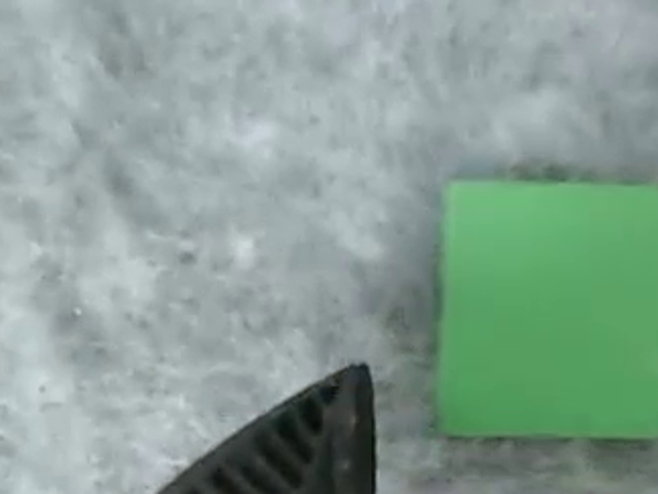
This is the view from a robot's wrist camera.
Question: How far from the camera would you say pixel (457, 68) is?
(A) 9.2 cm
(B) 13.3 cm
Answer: (B) 13.3 cm

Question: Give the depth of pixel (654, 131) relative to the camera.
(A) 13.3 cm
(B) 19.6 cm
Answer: (A) 13.3 cm

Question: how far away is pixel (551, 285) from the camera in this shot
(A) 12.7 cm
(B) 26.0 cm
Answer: (A) 12.7 cm

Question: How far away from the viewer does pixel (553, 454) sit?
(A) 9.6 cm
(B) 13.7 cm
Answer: (B) 13.7 cm

